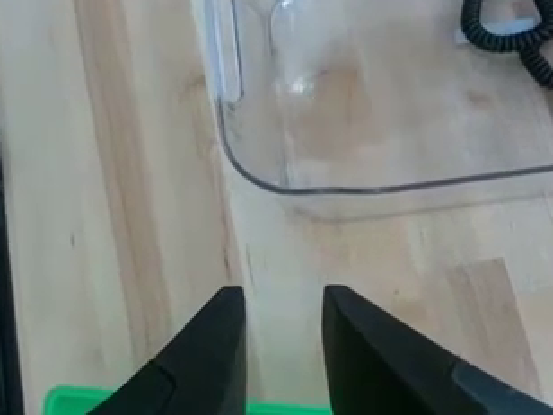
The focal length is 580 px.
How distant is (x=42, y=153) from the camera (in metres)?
0.359

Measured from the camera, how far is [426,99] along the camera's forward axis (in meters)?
0.328

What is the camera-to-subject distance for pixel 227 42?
0.266 metres

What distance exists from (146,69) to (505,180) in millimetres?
217

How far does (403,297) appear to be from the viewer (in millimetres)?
307

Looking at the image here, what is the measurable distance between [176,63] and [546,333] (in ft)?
0.831

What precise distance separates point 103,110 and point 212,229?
0.346 ft

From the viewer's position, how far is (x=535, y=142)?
314 mm

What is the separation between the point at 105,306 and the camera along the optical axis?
1.082 ft

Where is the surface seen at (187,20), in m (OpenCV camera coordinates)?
(-0.056, -0.116, 0.365)

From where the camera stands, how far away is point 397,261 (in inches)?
12.25

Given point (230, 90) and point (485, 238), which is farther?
point (485, 238)

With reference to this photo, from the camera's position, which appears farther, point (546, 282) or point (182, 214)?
point (182, 214)

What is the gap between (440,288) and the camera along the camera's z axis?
1.000ft

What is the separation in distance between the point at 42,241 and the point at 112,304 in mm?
61

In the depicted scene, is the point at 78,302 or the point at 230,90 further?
the point at 78,302

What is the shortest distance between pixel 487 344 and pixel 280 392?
0.106m

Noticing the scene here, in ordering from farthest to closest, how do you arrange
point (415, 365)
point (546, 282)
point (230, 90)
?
point (546, 282) → point (230, 90) → point (415, 365)

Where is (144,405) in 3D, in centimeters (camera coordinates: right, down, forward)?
(-1.4, 2.1, 6.2)

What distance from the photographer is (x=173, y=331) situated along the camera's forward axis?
321mm

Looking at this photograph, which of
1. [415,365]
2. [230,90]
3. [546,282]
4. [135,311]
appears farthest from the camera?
[135,311]

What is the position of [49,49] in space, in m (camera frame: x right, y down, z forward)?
(-0.149, -0.103, 0.375)

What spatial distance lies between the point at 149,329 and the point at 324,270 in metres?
0.102
